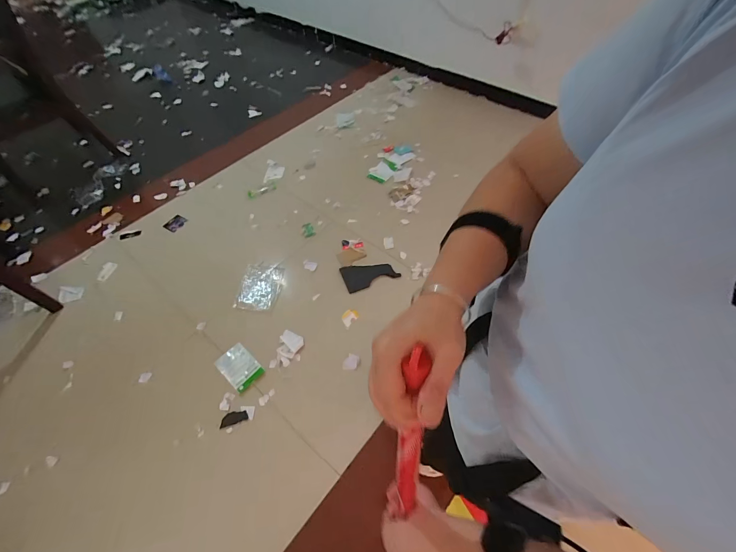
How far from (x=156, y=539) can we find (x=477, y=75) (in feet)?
8.501

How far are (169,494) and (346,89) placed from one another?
233.7cm

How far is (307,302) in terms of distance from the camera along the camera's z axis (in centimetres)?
133.2

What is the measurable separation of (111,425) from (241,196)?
3.723 feet

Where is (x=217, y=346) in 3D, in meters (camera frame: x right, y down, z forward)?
(-0.576, 0.269, 1.217)

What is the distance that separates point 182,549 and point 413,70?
260.8 cm

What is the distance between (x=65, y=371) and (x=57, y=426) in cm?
20.2

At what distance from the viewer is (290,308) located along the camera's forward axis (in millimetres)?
1321

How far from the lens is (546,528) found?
31.8 centimetres

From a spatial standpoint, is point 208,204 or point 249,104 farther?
point 249,104

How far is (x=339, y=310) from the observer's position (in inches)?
51.61

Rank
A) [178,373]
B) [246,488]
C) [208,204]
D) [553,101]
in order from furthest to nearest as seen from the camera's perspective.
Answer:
[553,101], [208,204], [178,373], [246,488]

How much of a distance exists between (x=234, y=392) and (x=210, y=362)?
15.8cm

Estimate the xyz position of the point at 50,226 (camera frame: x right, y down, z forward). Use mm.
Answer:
(-1615, -254, 1616)

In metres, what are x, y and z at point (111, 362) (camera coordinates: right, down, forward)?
(-0.976, 0.331, 1.211)

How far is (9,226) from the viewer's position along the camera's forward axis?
158.6cm

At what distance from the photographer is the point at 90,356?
4.025 feet

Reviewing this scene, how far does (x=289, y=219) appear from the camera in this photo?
62.91 inches

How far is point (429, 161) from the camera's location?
69.78 inches

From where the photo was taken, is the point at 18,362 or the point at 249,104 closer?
the point at 18,362

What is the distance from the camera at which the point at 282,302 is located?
134.2cm

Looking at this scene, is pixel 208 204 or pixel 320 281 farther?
pixel 208 204

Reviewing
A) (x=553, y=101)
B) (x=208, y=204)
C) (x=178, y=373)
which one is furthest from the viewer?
(x=553, y=101)
